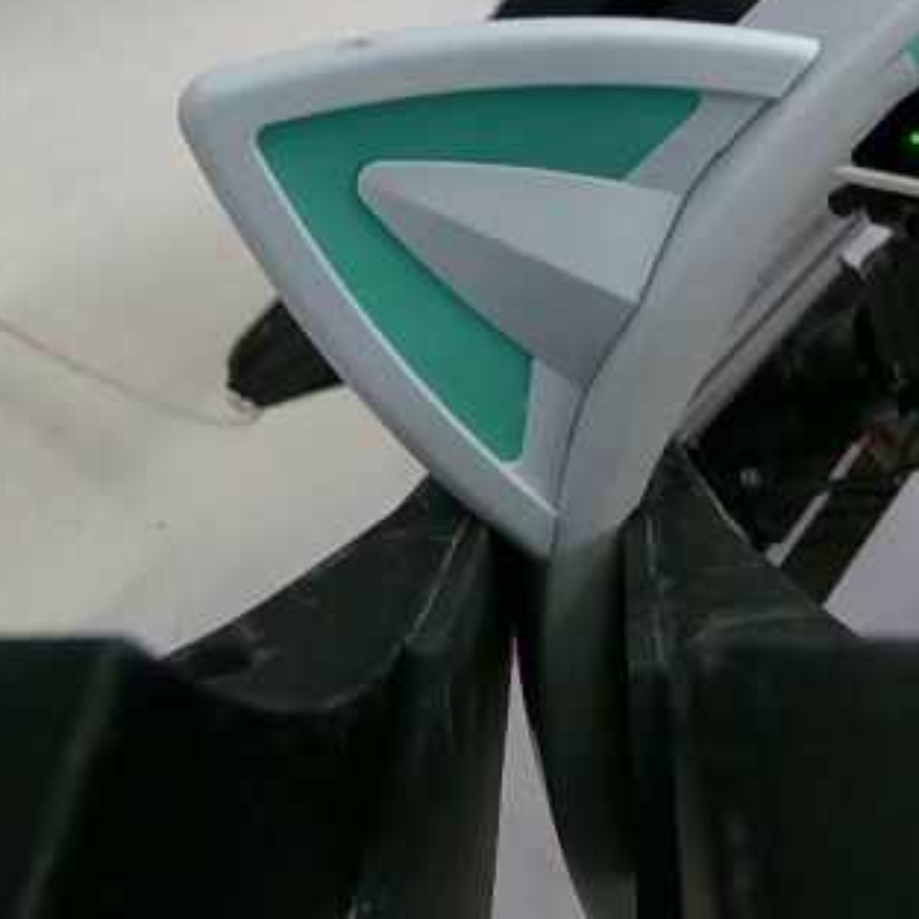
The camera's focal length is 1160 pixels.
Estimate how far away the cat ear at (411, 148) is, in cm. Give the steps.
True size ≈ 3.5 cm
Endpoints: (255, 61), (647, 280)
Size in the image = √((647 - 255)² + (280 - 61)²) = 449 px
Depth = focal length · true size / size in the image = 1160 · 3.5 / 449 = 9.0 cm
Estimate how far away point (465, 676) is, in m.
0.09
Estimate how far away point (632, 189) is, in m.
0.10
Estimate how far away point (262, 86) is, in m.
0.09
